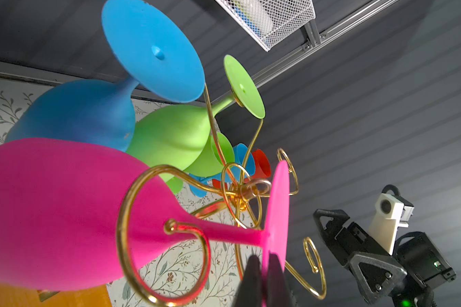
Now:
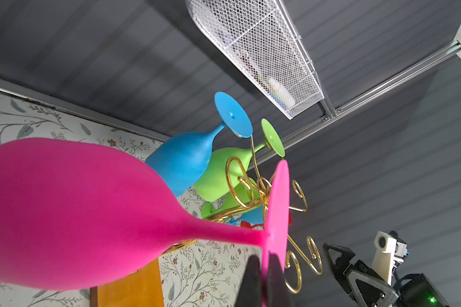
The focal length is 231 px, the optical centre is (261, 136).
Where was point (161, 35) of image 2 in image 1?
out of view
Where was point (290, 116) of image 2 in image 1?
[267, 47]
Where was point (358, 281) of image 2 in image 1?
[361, 264]
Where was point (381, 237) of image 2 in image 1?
[385, 201]
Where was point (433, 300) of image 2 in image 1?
[436, 264]
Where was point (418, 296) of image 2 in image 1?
[418, 258]
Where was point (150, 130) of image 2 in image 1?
[60, 74]
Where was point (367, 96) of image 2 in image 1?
[358, 16]
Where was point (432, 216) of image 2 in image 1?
[419, 155]
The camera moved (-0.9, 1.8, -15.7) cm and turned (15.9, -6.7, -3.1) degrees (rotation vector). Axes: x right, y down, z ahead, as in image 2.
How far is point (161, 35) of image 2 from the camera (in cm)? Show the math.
Same point in image 1: out of view, so can't triangulate
Estimated depth: about 45.0 cm
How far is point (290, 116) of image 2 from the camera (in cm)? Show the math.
Same point in image 1: (267, 47)
Lens distortion: small, but non-square pixels can throw off triangulation
Estimated depth: about 61.9 cm
